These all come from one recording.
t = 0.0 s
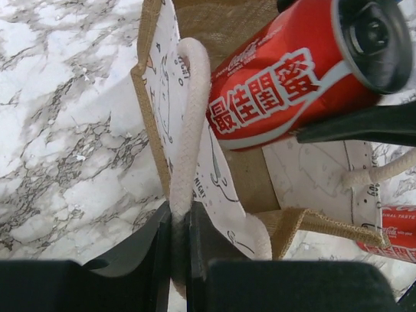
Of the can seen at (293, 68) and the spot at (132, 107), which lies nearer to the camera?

the can seen at (293, 68)

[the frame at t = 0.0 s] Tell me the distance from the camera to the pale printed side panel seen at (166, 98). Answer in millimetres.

230 mm

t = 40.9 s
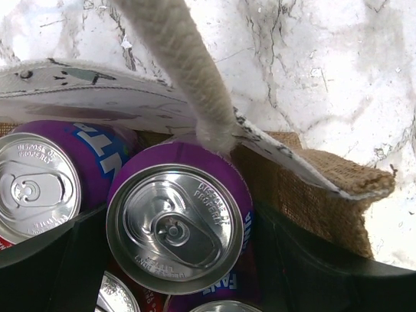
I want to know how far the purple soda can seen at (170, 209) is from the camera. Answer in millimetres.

113 mm

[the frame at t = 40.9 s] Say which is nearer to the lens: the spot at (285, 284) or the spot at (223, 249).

the spot at (285, 284)

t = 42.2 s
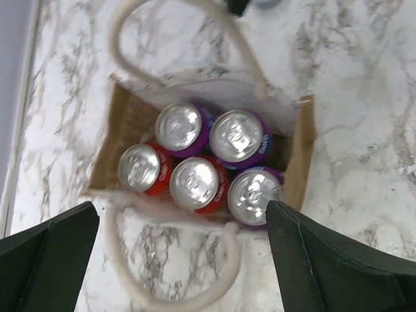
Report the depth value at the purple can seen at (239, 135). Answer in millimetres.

310 mm

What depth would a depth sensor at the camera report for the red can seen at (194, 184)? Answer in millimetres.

316 mm

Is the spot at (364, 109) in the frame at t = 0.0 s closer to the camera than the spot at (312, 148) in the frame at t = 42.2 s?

yes

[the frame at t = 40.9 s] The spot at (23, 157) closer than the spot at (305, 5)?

yes

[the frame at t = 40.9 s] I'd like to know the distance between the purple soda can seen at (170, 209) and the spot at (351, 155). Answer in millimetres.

175 mm

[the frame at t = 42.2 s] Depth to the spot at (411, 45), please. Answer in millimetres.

380 mm

